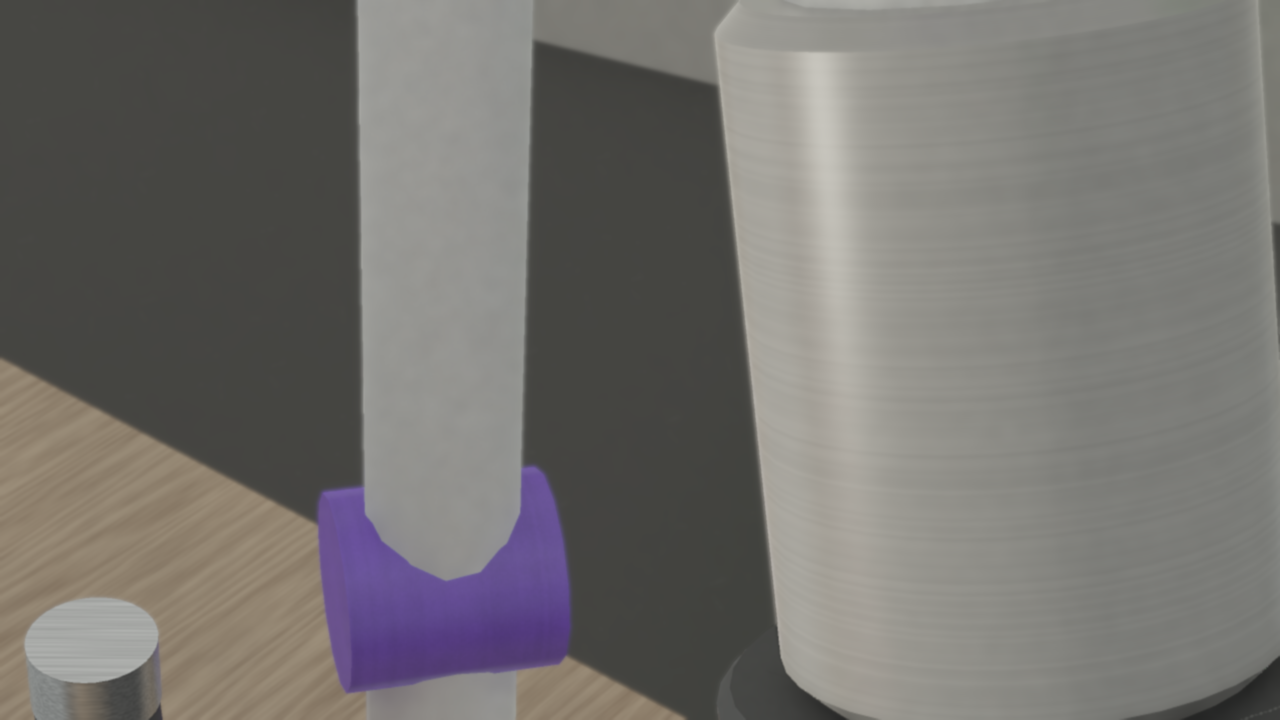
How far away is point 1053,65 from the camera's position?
274 millimetres

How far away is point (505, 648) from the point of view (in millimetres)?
765

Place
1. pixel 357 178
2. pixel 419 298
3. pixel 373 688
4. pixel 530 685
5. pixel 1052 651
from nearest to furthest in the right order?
pixel 1052 651 < pixel 419 298 < pixel 373 688 < pixel 530 685 < pixel 357 178

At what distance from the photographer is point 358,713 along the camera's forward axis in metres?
0.968

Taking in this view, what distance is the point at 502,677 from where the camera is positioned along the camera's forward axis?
785 millimetres

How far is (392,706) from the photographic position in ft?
2.570

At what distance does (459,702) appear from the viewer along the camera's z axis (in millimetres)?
779

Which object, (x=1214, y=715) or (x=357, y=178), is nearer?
(x=1214, y=715)

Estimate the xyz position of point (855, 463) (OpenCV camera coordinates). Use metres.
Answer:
(0.022, 0.011, 0.291)

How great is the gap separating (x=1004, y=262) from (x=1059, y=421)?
0.057 ft

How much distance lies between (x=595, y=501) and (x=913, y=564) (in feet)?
7.432

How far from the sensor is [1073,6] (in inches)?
10.83

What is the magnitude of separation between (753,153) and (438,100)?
0.383 meters

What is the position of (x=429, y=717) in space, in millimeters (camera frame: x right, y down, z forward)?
(-58, 99, 781)

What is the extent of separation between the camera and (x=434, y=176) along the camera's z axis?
2.235 ft

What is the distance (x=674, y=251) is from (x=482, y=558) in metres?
2.160

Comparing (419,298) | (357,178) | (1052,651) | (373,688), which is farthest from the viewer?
(357,178)

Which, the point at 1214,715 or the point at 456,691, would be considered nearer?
the point at 1214,715

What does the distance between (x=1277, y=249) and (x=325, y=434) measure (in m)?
1.035

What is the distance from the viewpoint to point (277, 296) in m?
2.805

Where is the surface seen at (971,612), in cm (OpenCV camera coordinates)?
(3.4, 2.6, 28.9)

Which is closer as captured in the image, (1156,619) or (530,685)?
(1156,619)

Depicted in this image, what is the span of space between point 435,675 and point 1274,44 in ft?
7.491
